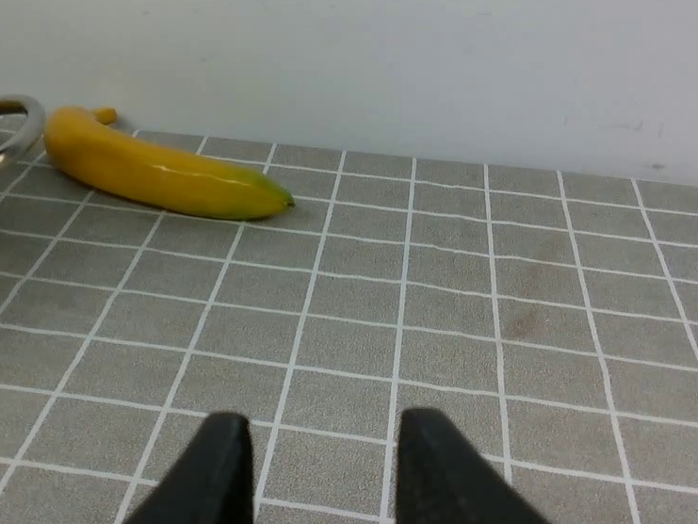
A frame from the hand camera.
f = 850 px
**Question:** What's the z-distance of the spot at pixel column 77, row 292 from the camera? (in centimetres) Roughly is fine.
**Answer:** The spot at pixel column 77, row 292 sits about 42 cm away.

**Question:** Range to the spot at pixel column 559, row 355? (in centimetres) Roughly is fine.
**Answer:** 39 cm.

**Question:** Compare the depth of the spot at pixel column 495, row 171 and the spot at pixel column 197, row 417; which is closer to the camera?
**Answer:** The spot at pixel column 197, row 417 is closer to the camera.

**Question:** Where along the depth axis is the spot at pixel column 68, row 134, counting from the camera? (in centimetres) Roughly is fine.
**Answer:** Looks like 49 cm.

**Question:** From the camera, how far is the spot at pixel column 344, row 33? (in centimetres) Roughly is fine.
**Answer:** 53 cm, roughly.

